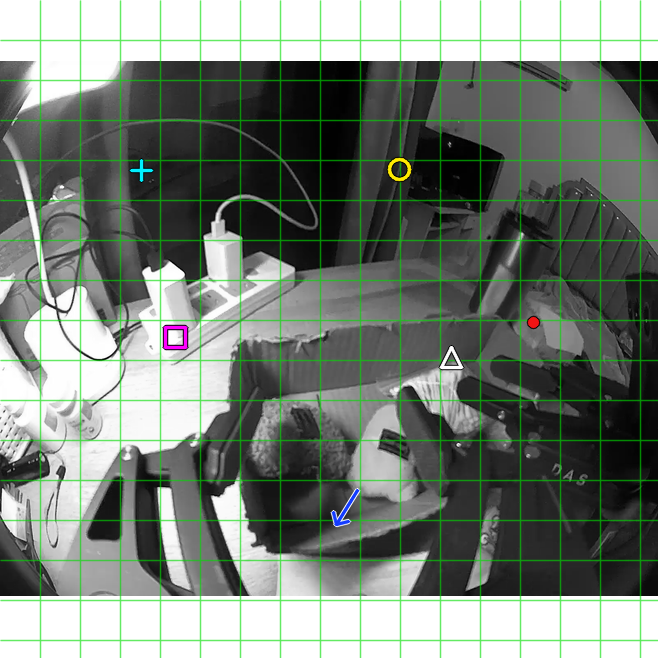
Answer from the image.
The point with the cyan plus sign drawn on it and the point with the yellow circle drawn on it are 77.9 cm apart.
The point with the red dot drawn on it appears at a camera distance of 27.7 cm.
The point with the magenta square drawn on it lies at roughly 20.4 cm from the camera.
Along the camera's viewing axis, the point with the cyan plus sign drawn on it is 28.5 cm out.
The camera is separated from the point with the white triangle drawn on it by 22.5 cm.
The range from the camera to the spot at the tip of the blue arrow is 11.9 cm.
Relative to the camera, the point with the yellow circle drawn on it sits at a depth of 72.7 cm.
